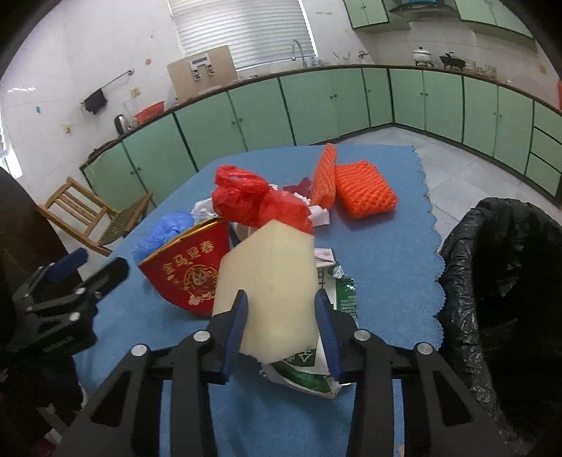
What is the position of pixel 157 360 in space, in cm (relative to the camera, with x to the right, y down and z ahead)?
(-4.7, 4.6, 6.2)

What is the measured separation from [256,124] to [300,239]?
5.558 ft

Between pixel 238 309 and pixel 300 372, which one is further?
pixel 300 372

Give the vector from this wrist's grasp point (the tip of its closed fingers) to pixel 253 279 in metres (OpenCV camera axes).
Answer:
(-0.019, -0.011, 0.003)

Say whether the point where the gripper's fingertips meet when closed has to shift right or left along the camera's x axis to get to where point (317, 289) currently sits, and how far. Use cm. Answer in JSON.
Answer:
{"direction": "right", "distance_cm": 2.2}

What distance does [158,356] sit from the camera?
6.5 cm

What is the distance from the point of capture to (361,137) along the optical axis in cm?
191.6

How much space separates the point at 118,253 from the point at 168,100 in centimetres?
184.7

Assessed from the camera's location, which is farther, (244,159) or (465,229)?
(244,159)

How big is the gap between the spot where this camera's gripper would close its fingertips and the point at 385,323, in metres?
0.09

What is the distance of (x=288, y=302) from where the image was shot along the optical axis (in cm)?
11.8

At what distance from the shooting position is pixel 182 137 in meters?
1.37

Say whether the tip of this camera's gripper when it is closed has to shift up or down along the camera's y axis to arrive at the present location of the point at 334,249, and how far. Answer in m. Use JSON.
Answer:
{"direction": "up", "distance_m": 0.026}

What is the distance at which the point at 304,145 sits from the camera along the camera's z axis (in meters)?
1.81

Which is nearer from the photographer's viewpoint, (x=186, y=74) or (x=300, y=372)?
(x=300, y=372)

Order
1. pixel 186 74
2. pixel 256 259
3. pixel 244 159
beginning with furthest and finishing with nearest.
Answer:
pixel 186 74, pixel 244 159, pixel 256 259

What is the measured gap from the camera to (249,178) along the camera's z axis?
183mm

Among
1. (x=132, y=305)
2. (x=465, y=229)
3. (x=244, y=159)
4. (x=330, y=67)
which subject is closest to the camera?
(x=465, y=229)

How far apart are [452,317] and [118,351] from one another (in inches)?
13.76

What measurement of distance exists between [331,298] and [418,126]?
2.47m

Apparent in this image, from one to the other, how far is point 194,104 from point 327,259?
1632mm

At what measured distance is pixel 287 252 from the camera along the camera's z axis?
139 mm

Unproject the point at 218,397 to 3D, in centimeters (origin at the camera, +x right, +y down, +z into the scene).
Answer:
(-5.0, 12.5, 13.2)

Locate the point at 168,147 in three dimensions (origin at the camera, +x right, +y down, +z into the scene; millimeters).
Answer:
(-850, -685, 1354)

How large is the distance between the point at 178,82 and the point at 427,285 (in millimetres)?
1964

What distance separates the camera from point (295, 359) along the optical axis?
0.448 ft

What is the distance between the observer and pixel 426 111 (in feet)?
5.02
